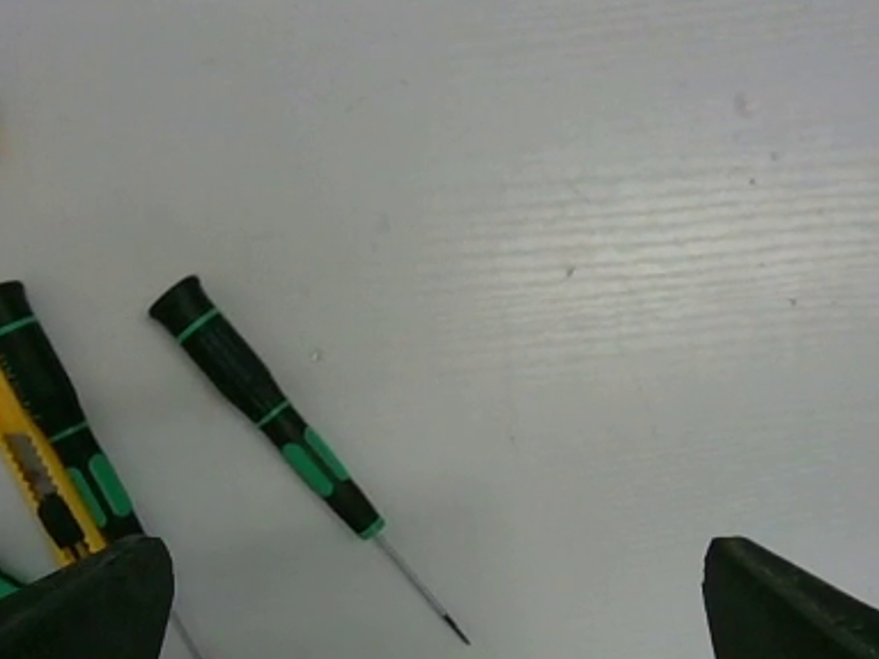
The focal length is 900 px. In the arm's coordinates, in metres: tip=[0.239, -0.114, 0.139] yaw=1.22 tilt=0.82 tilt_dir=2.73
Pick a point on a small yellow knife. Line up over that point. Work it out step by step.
Small yellow knife: at (19, 458)
Going straight down, the gripper lands at: (422, 477)
Error right in the picture ≈ -0.124 m
Error up in the picture ≈ 0.008 m
Picture right, in the arm's axes = (cos(yaw), sin(yaw)) = (cos(1.22), sin(1.22)) = (0.344, 0.939)
Picture up, in the arm's axes = (-sin(yaw), cos(yaw)) = (-0.939, 0.344)
Move = error right × picture right + error up × picture up = -0.124 × (0.344, 0.939) + 0.008 × (-0.939, 0.344) = (-0.050, -0.114) m
Target = tip + move = (0.239, -0.114) + (-0.050, -0.114) = (0.189, -0.228) m
Distance to move = √((-0.050)² + (-0.114)²) = 0.124 m
Lined up to begin with (within 0.02 m)? 0.124 ≥ 0.02, so no
